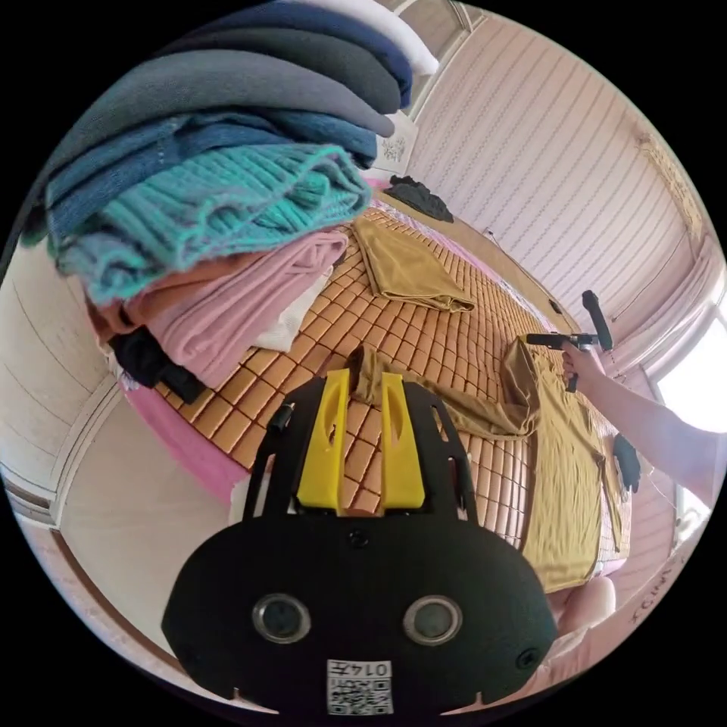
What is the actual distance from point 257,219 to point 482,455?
0.36 metres

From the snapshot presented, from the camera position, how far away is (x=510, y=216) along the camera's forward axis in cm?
116.7

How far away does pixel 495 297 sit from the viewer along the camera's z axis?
2.011 ft

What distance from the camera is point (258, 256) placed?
143 mm

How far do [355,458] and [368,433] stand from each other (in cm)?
3.2

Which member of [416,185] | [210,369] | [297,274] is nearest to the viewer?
[210,369]

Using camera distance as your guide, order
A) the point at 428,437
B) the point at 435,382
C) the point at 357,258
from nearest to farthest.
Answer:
1. the point at 428,437
2. the point at 435,382
3. the point at 357,258

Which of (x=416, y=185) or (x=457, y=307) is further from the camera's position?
(x=416, y=185)

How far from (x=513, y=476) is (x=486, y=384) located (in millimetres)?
163

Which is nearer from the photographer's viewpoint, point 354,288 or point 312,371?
point 312,371

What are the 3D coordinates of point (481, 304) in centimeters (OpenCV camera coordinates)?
(31.1, -17.7, 51.9)

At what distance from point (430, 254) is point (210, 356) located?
1.841ft

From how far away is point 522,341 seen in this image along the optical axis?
1.448 feet

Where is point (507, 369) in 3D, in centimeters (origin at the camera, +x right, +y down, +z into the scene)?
(28.8, 0.0, 38.6)

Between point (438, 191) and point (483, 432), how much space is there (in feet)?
6.00

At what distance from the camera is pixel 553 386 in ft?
1.54

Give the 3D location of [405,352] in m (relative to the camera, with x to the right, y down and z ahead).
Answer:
(0.056, -0.025, 0.309)

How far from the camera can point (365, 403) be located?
0.808ft

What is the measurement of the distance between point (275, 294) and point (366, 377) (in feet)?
0.46

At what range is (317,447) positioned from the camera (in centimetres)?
7.5

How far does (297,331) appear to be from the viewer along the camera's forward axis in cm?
25.5

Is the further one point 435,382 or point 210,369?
point 435,382

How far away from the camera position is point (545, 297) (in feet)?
3.77
